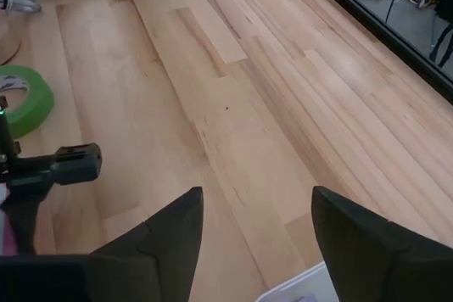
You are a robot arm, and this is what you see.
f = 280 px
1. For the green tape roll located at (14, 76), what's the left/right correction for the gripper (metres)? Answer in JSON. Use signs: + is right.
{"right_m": -0.319}
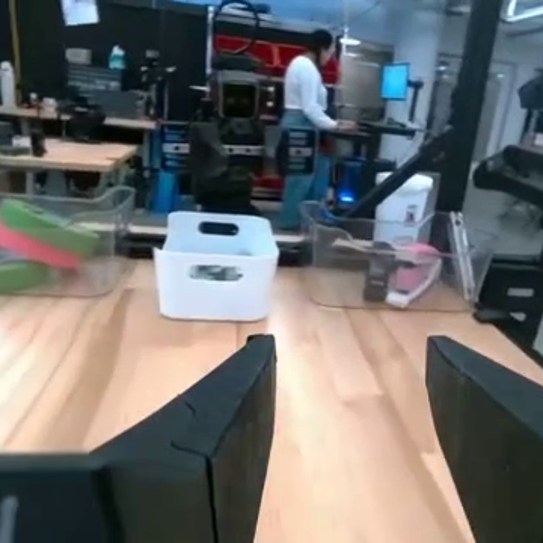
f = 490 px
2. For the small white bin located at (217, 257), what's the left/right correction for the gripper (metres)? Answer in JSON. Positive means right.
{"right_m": -0.111}
